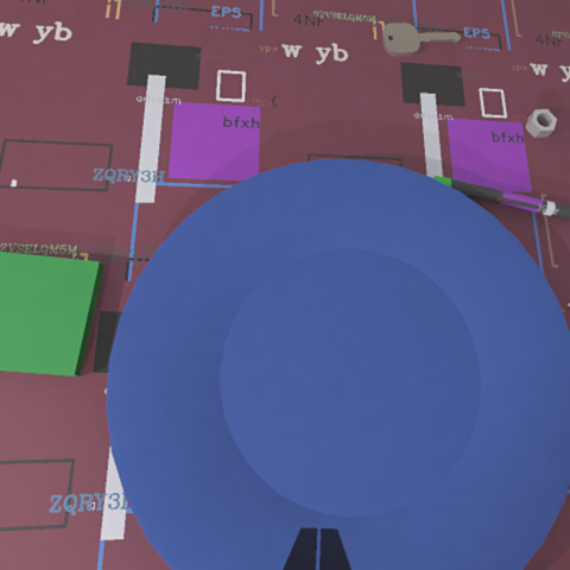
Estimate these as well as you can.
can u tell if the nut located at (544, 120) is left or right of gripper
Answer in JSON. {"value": "right"}
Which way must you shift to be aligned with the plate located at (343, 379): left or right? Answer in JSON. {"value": "right"}
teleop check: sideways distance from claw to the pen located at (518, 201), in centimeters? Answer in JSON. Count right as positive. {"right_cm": 12.0}
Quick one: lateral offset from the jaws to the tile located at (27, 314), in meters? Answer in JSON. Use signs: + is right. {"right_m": -0.151}
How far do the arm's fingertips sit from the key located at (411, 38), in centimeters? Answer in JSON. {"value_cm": 31.7}
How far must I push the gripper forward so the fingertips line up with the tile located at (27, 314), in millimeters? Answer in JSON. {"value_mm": 117}
